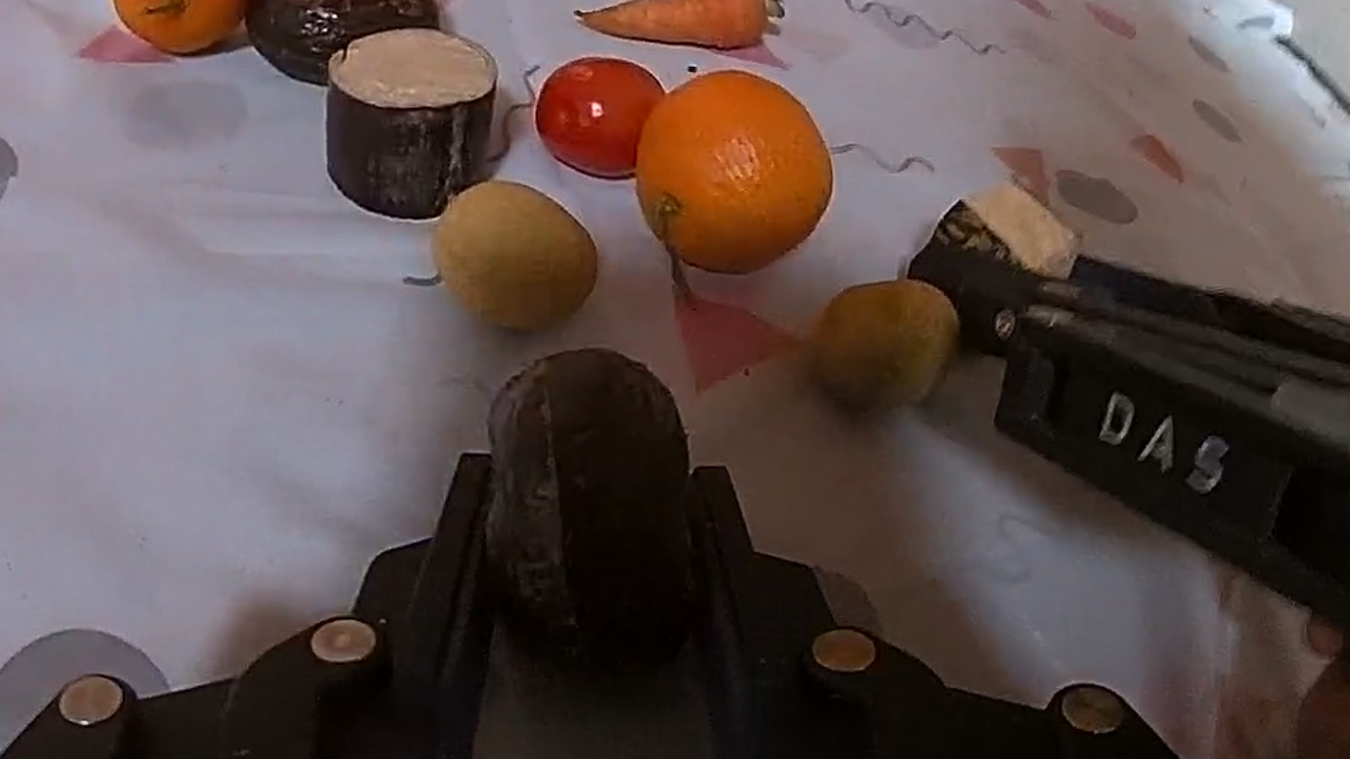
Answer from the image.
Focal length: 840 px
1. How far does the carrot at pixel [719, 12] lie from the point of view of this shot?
23.6 centimeters.
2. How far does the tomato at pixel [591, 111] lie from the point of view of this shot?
17.8 centimeters.
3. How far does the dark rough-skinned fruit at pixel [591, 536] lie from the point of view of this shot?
9.8 centimeters.
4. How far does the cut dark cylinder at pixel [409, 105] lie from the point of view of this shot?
15.3 centimeters.
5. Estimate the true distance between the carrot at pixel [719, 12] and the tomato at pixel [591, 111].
8.0 centimeters.
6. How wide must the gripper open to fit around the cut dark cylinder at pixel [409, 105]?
3.3 centimeters.
